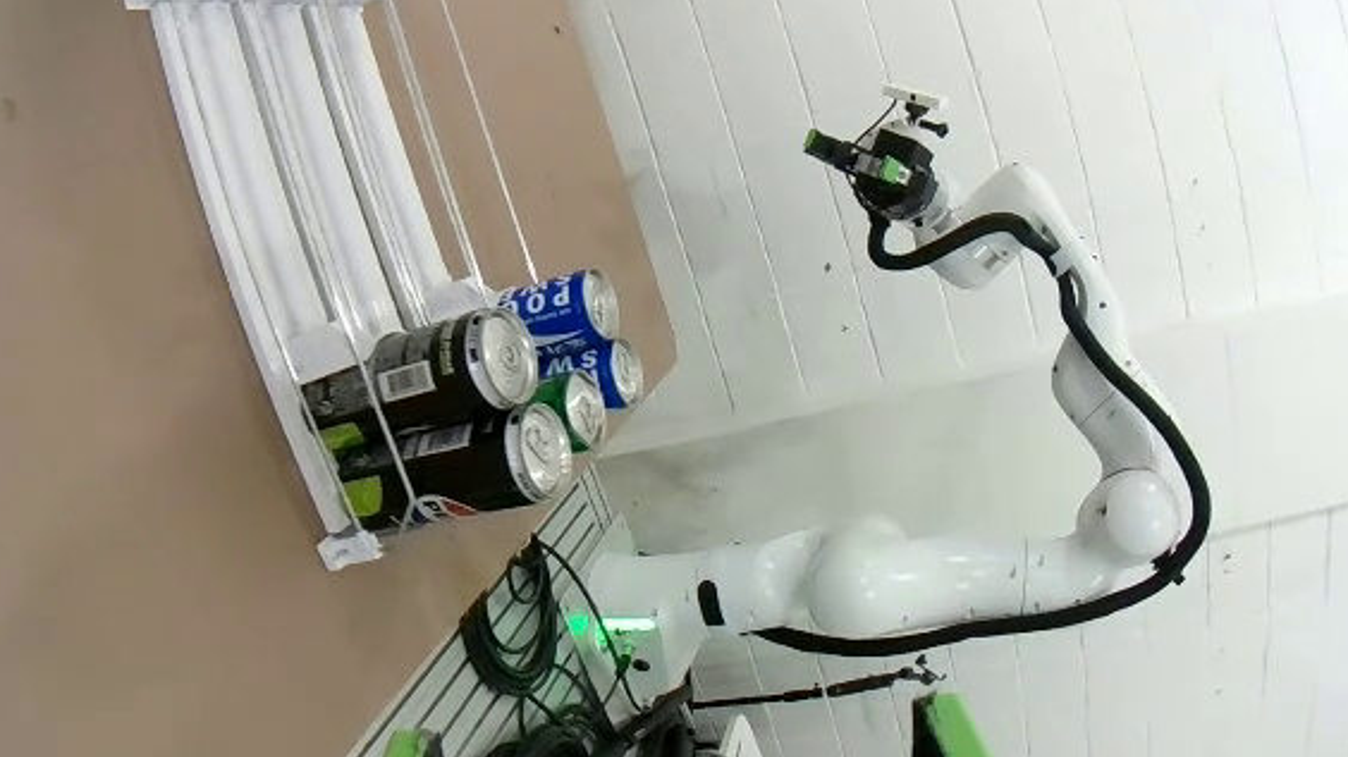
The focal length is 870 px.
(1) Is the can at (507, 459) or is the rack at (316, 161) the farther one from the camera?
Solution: The rack is further away.
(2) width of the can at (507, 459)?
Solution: I'd estimate 49 millimetres.
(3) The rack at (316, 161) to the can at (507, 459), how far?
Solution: My estimate is 262 millimetres.
